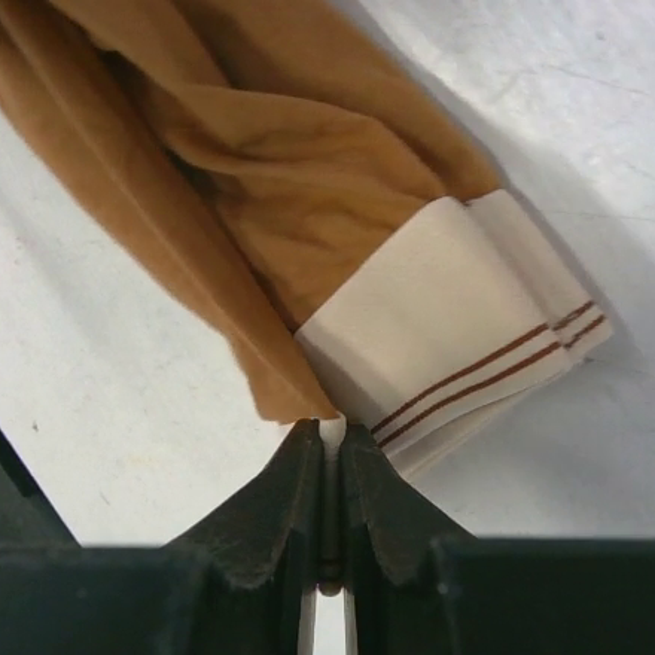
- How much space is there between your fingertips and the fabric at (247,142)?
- 70mm in a straight line.
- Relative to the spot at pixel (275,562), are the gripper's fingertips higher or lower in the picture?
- In the picture, the gripper's fingertips appear higher than the spot at pixel (275,562).
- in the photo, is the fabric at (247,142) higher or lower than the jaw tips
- The fabric at (247,142) is higher in the photo.
